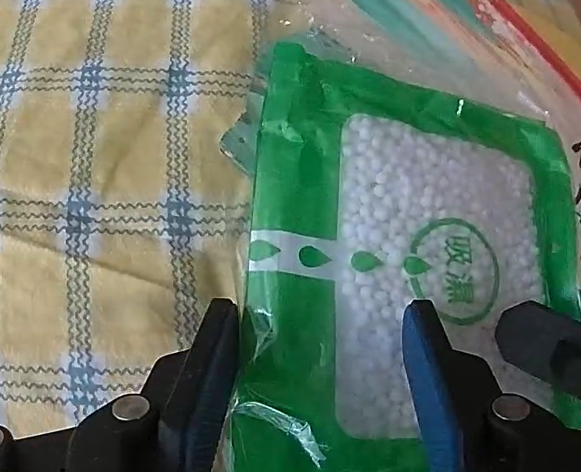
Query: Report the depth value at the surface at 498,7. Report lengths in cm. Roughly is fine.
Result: 21 cm
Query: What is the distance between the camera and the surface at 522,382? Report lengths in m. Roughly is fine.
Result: 0.13 m
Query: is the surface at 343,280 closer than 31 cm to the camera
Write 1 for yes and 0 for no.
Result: 1
